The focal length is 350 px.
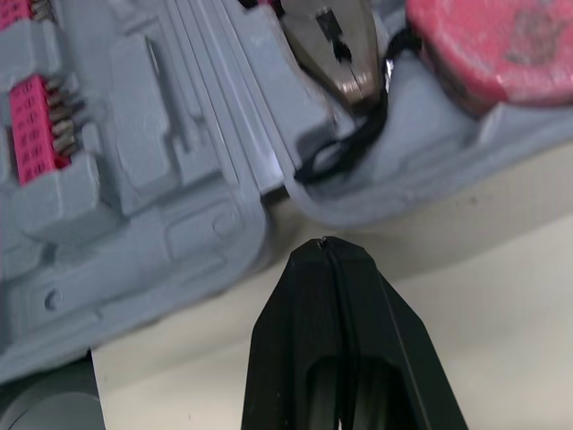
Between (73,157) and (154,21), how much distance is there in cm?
6.1

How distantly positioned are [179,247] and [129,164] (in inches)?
1.27

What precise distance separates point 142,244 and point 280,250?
0.048 m

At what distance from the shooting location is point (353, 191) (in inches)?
4.07

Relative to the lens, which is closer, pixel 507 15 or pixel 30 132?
pixel 507 15

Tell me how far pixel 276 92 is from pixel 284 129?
0.014 m

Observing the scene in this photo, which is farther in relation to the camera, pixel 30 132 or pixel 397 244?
pixel 30 132

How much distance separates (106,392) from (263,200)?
0.081 m

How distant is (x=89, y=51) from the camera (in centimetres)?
14.6

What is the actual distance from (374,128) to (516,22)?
1.74 inches

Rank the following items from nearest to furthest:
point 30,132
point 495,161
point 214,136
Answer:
point 495,161, point 214,136, point 30,132

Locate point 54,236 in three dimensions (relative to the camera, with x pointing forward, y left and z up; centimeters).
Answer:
(12.1, 8.1, -0.7)

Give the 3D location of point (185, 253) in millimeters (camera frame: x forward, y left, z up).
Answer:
(117, 34, -12)

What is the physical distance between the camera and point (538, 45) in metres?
0.088

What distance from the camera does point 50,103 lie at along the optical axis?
0.452ft

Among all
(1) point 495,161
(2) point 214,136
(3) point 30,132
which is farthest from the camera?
(3) point 30,132

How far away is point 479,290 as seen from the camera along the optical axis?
92 mm

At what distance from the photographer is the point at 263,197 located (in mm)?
101

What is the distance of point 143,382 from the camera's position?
0.361 ft

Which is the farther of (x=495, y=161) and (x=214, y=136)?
(x=214, y=136)

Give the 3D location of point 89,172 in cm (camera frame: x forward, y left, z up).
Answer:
(12.1, 6.8, 1.6)

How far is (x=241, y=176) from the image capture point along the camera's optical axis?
0.103 metres

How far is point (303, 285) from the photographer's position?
0.071 m
